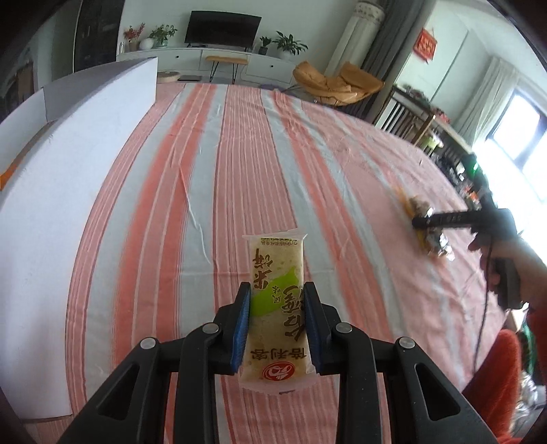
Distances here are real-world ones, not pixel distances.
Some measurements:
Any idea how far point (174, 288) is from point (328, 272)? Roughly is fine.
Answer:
14 cm
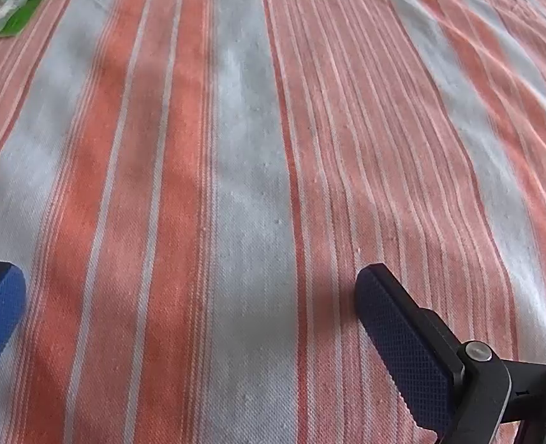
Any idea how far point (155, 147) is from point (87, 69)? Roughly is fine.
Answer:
6 cm
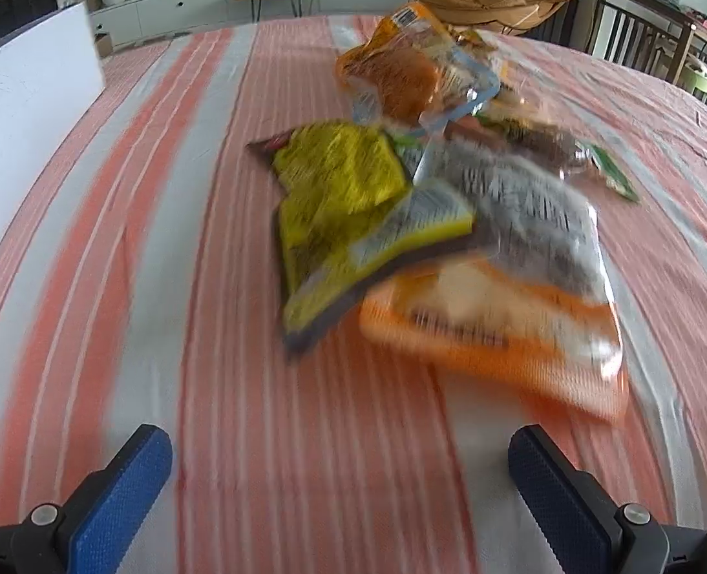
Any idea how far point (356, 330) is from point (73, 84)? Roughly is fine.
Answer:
33 cm
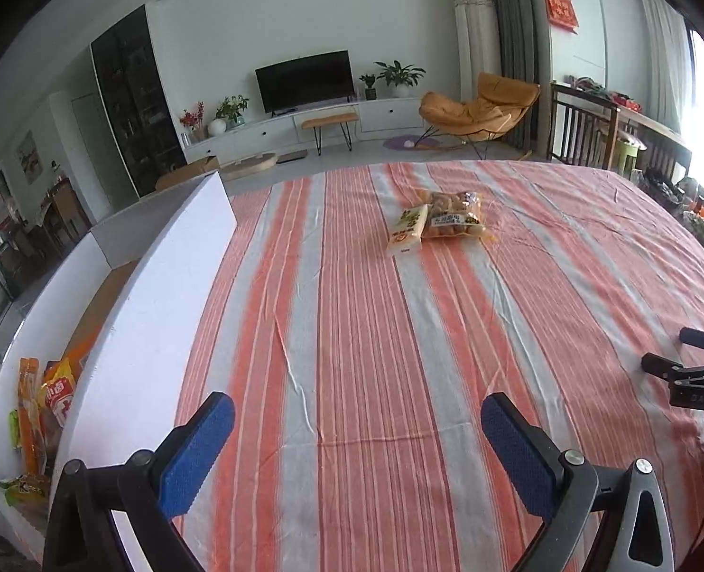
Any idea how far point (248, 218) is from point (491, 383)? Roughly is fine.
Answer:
44 cm
